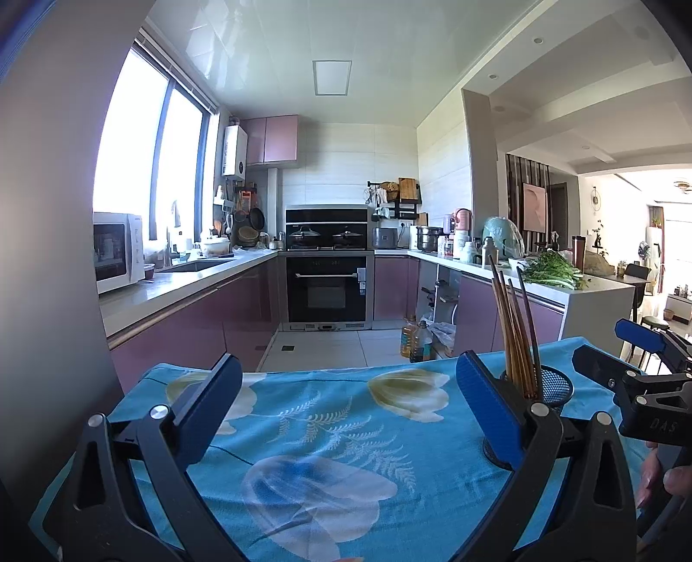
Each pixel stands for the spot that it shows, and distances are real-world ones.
point (427, 312) distance from point (286, 340): 4.2 ft
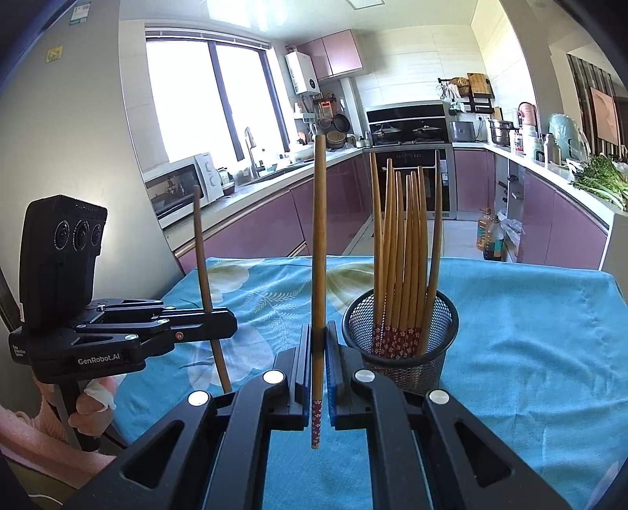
point (419, 150) distance from point (443, 287): 7.2 ft
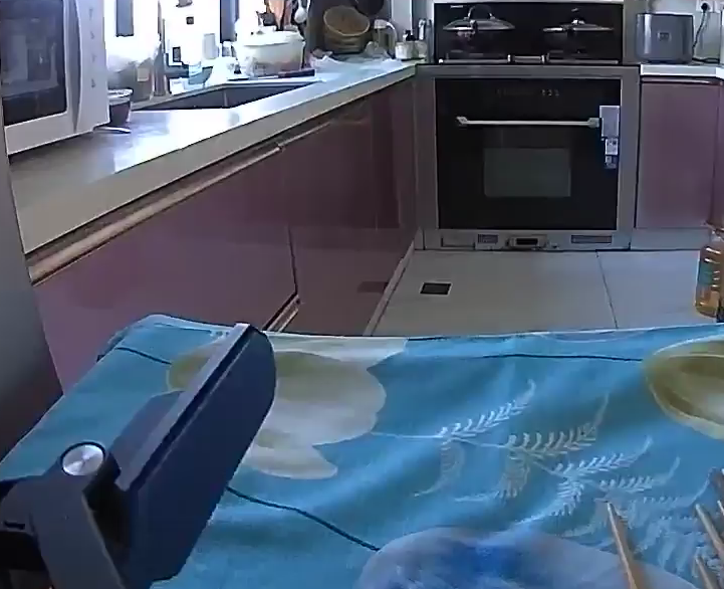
point (213, 549) distance from point (684, 182): 8.3 ft
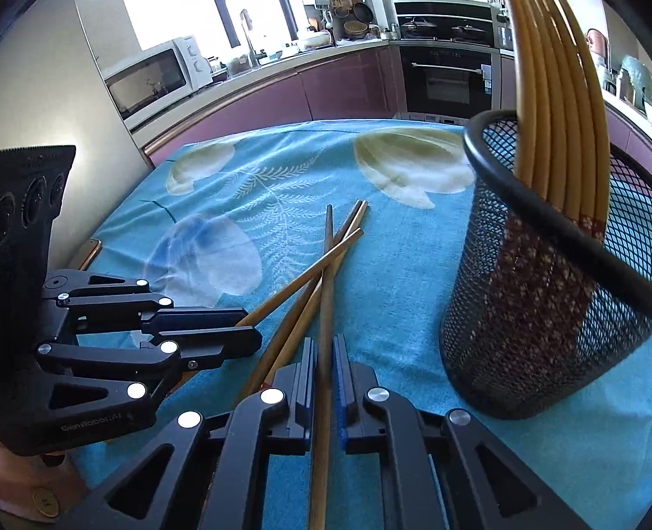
point (405, 258) distance from point (103, 239): 1.3 ft
